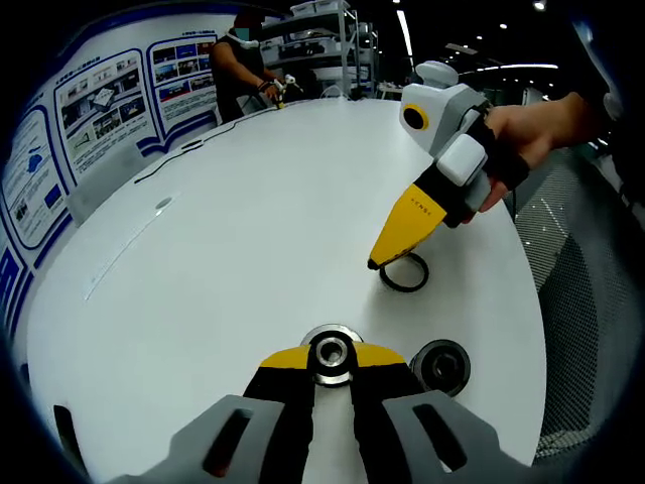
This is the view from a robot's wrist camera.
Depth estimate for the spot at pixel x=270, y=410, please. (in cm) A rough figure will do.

5

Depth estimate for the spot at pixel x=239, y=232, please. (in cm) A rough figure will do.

24

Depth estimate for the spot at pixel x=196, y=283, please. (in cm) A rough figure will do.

19

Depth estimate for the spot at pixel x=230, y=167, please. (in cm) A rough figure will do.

40

